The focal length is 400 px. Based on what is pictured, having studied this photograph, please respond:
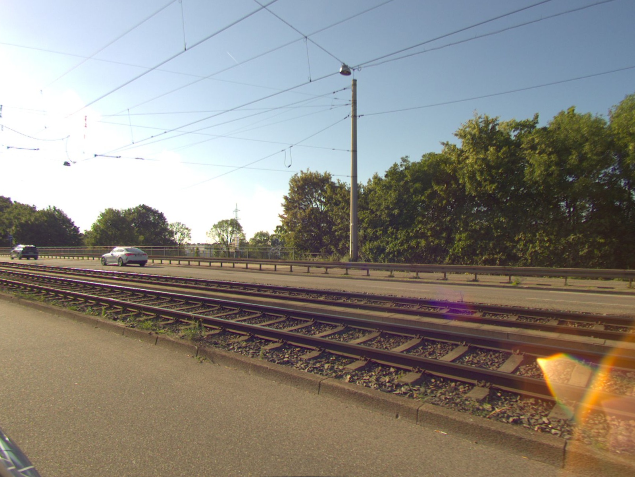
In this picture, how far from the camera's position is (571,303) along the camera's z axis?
1097 centimetres

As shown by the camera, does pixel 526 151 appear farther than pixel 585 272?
Yes

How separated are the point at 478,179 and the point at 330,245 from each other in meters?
13.3

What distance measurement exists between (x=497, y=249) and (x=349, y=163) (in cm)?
1058

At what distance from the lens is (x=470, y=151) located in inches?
893

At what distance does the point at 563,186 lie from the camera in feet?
62.2

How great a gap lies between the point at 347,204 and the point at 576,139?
542 inches

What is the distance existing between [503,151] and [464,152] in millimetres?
2540

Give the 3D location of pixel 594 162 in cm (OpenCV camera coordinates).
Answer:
(1290, -342, 1878)

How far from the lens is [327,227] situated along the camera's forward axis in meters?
29.7

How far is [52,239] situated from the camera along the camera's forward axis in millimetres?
74185

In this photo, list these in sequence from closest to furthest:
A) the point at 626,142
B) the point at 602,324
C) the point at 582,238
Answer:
1. the point at 602,324
2. the point at 582,238
3. the point at 626,142

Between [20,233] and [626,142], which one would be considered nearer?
[626,142]

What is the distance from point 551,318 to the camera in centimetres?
750

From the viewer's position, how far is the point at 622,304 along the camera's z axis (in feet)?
35.8

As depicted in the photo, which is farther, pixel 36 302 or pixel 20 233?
pixel 20 233

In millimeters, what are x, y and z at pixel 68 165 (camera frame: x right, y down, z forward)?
(-21940, -6268, 34284)

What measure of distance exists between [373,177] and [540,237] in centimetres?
1369

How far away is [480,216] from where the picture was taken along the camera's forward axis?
21.3 m

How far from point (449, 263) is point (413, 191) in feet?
15.0

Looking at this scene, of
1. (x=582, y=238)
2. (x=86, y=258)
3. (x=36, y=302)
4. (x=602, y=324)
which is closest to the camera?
(x=602, y=324)

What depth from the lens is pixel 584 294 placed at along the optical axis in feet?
46.4

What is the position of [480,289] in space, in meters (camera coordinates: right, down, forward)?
(6.29, 1.94, 15.52)
